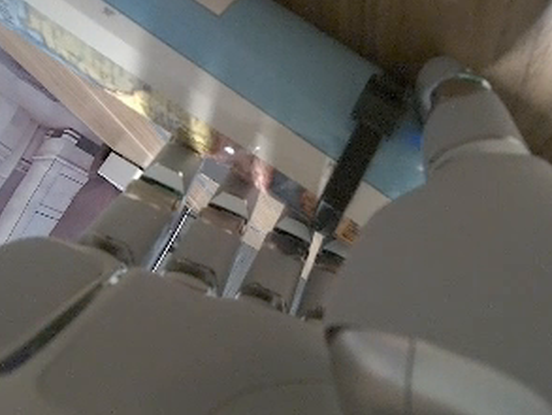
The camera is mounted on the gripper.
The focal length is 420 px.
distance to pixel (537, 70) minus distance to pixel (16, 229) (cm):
-64
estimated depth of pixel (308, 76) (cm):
11
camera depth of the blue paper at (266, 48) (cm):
12
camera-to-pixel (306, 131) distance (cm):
11
